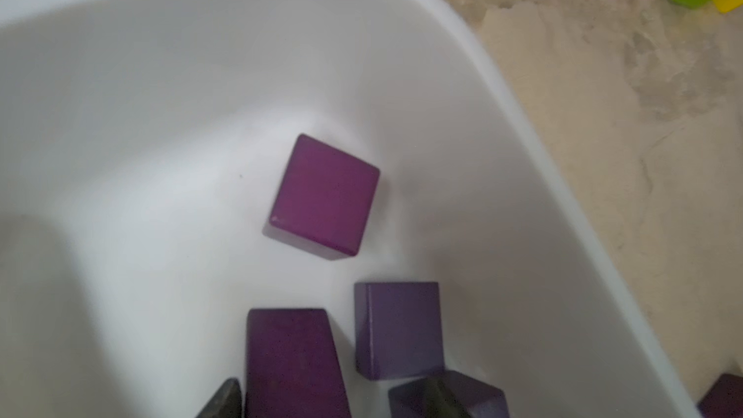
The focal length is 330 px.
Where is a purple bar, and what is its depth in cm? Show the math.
Position in the image: (317, 219)
Edge pixels: (281, 184), (368, 215)
Span in pixels = sqrt((368 - 281)**2 + (215 - 184)**2) = 92 px
True span ~ 3.0 cm
Depth = focal length * true span / span in pixels = 330 * 3.0 / 92 = 10.8 cm
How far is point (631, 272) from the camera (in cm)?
16.5
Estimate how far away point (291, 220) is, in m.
0.104
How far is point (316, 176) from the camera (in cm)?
10.7
